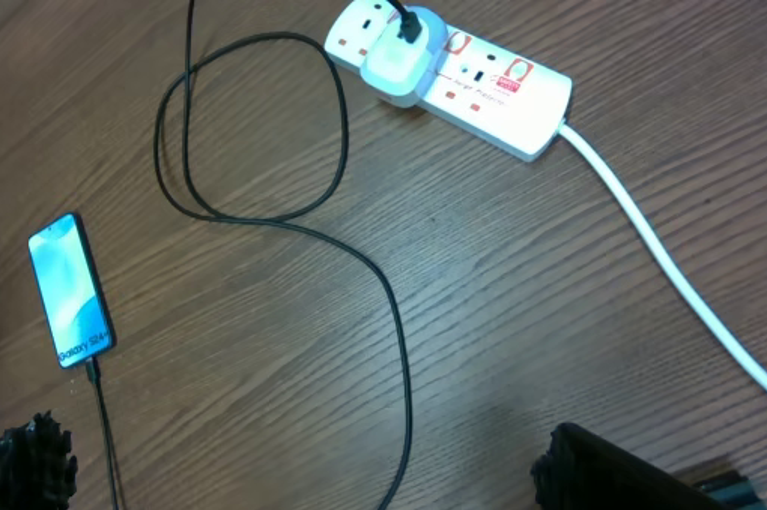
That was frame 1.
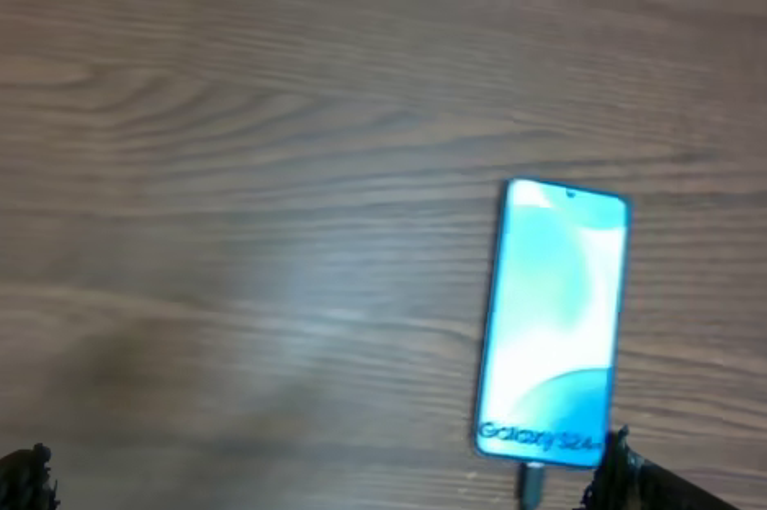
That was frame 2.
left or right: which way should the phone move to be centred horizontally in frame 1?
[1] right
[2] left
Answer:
1
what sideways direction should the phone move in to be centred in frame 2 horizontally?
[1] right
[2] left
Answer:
2
